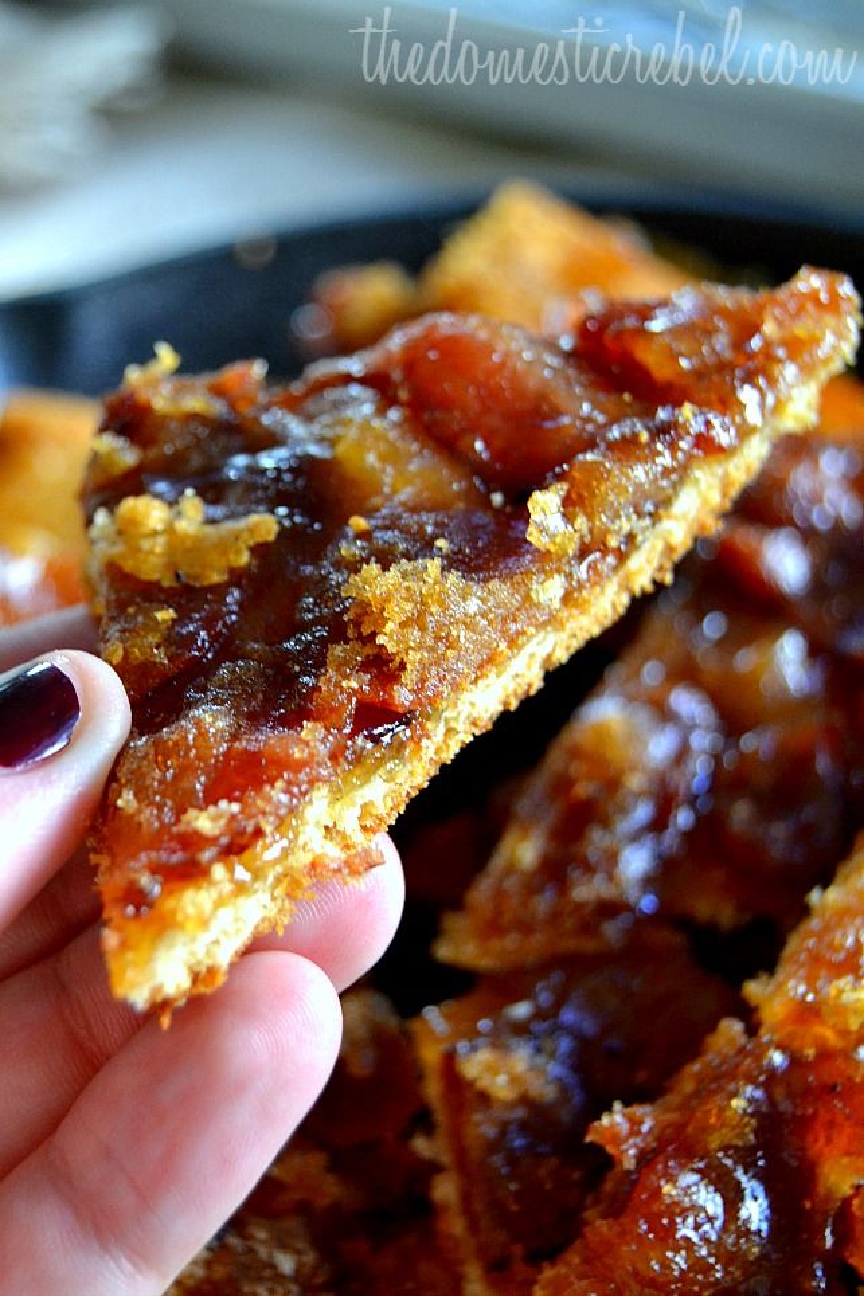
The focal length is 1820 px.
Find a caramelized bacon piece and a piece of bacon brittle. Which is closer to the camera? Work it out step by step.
Caramelized bacon piece: at (496, 274), depth ≈ 29.4 cm
Piece of bacon brittle: at (550, 1092), depth ≈ 20.1 cm
Compare the depths: 20.1 < 29.4
Answer: piece of bacon brittle
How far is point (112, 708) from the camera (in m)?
0.170
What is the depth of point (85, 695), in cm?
17.0
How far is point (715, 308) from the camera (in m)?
0.199
